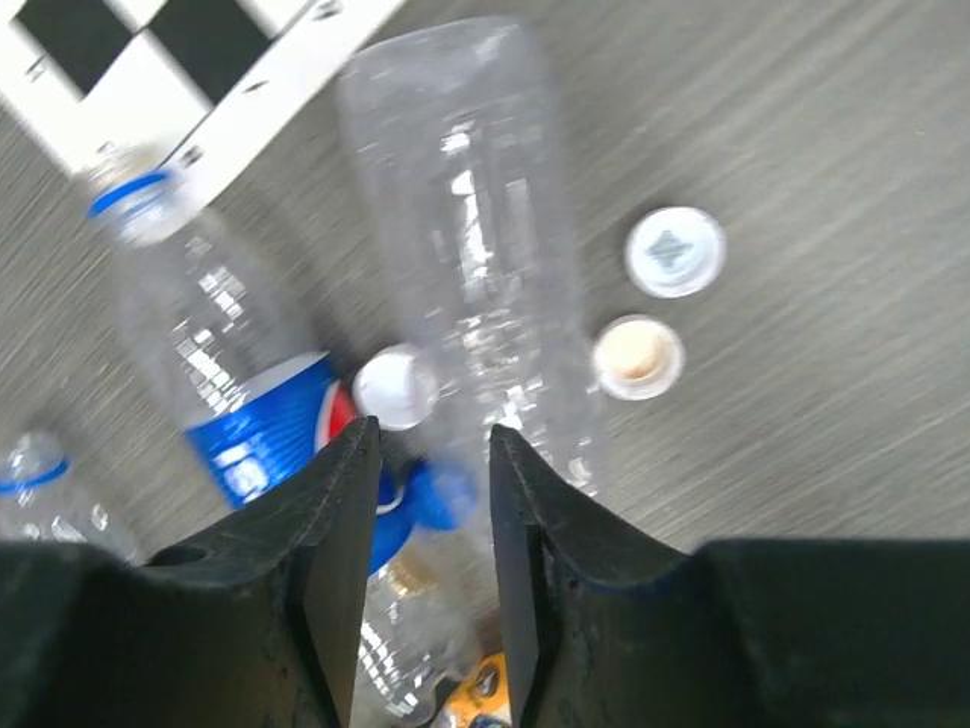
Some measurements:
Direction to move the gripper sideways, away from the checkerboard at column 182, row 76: right.
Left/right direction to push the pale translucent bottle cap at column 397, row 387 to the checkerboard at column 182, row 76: left.
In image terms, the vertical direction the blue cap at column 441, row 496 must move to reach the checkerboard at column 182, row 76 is up.
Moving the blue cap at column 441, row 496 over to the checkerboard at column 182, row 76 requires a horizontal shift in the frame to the left.
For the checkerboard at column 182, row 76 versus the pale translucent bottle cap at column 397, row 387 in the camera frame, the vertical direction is up.
